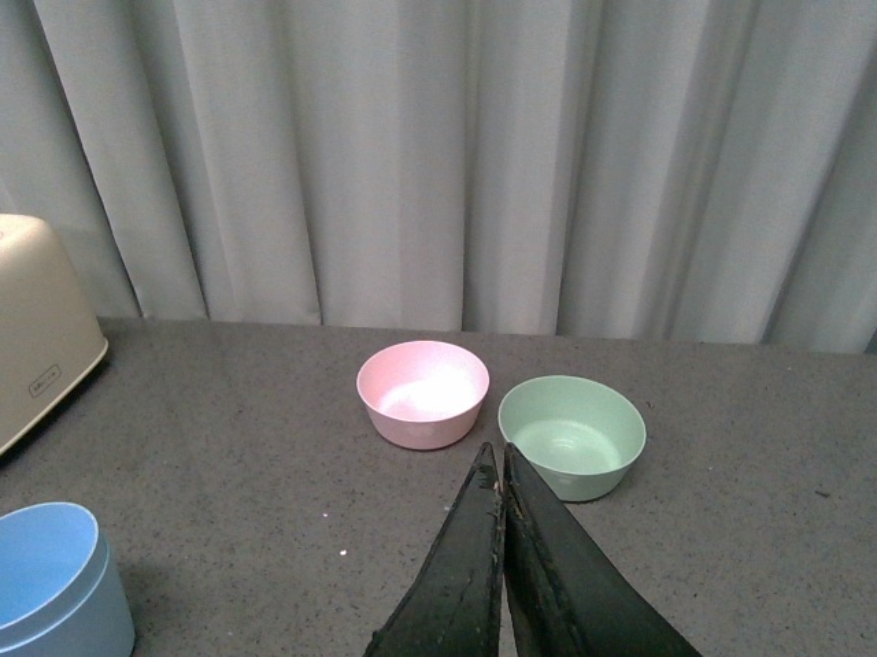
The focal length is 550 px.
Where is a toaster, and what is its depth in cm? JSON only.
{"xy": [52, 342], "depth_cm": 51.0}
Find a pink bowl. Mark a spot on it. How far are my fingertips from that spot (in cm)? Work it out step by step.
Where the fingertips would meet: at (482, 457), depth ≈ 10.0 cm
Pink bowl: at (421, 389), depth ≈ 55.3 cm
Ahead = object depth - fingertip depth = 55.3 - 10.0 = 45.3 cm
Right of the fingertips ≈ -2.6 cm
Down from the fingertips ≈ 3.2 cm
Distance = sqrt(ahead^2 + right^2 + down^2) = sqrt(45.3^2 + (-2.6)^2 + 3.2^2) = 45.5 cm
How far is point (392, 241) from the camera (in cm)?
60.1
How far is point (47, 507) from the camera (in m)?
0.308
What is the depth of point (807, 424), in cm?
51.4
